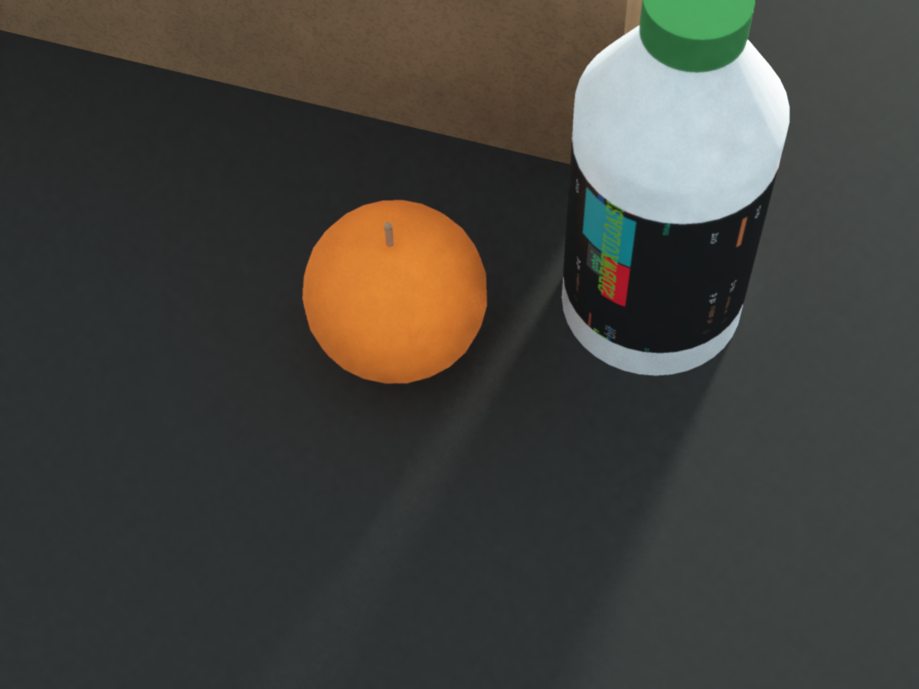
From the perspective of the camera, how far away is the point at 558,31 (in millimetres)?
511

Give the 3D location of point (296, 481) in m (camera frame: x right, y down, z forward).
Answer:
(-0.054, 0.045, 0.505)

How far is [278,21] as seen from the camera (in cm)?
55.2

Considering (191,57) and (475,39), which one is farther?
(191,57)

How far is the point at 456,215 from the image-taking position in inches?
22.00

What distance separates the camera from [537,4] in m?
0.504

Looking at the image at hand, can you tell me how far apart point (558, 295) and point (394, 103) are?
9.9cm

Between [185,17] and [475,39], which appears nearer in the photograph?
[475,39]

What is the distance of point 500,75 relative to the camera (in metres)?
0.539

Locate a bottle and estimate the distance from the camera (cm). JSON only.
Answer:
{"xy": [670, 185], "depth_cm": 43.3}

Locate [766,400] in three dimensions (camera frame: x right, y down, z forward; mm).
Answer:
(104, 19, 516)

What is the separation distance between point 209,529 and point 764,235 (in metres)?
0.222

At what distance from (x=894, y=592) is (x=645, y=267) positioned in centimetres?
13.0

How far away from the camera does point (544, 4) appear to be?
1.648 feet

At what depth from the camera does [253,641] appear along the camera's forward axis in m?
0.477

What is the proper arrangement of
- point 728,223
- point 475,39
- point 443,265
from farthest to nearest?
point 475,39 → point 443,265 → point 728,223

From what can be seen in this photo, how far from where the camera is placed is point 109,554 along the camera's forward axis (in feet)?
1.617

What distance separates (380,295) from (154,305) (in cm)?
10.4
